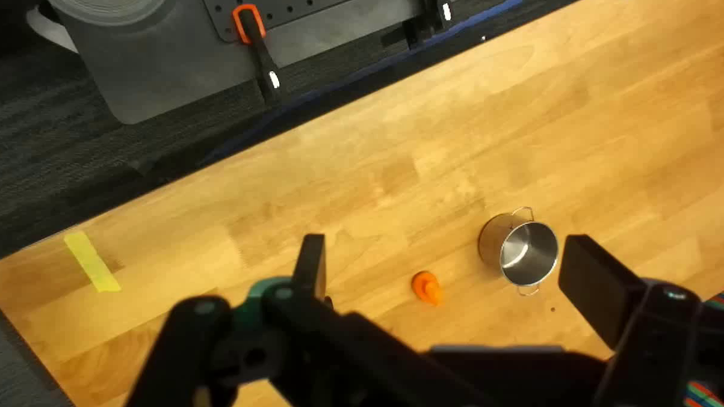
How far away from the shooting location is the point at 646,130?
71.2cm

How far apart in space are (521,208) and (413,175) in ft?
0.612

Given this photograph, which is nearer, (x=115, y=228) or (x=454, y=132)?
(x=115, y=228)

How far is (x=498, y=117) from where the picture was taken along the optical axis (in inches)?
25.07

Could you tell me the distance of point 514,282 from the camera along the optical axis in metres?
0.666

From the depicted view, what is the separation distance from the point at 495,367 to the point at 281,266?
529mm

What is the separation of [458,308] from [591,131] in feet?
1.125

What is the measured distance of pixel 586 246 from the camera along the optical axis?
0.146 meters

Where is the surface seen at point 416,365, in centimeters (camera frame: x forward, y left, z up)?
(8.2, -1.0, -3.0)

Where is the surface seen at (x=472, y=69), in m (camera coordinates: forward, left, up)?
(0.618, -0.154, 0.188)

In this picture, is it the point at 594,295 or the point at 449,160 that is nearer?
the point at 594,295

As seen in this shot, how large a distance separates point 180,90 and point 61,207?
89.8cm

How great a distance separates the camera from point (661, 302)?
11.3 cm

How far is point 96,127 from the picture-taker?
3.933 feet

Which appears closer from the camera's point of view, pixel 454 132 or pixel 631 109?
pixel 454 132

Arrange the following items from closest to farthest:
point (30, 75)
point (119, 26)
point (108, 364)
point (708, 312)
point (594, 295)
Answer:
point (708, 312) → point (594, 295) → point (119, 26) → point (108, 364) → point (30, 75)

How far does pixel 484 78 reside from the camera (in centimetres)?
62.5

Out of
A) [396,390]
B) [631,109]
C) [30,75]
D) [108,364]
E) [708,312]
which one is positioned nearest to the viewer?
[396,390]

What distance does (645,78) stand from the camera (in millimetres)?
693

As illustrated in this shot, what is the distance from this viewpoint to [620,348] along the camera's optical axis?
0.291ft

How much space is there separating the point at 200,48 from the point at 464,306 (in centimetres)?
52.5

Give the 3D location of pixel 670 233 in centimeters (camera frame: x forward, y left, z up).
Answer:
(77.3, -53.8, -5.3)

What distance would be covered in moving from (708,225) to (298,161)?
0.741 m
